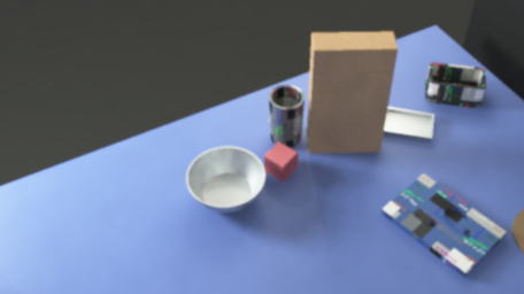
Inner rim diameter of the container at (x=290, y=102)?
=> 0.043 m
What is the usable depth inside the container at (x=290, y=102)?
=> 0.076 m
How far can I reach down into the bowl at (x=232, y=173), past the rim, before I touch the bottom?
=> 0.034 m
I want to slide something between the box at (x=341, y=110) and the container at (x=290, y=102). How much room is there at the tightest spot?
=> 0.006 m
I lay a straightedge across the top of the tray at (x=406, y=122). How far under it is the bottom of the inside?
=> 0.008 m
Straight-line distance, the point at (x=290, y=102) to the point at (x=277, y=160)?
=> 0.100 m
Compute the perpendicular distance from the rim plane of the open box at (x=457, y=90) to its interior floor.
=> 0.036 m
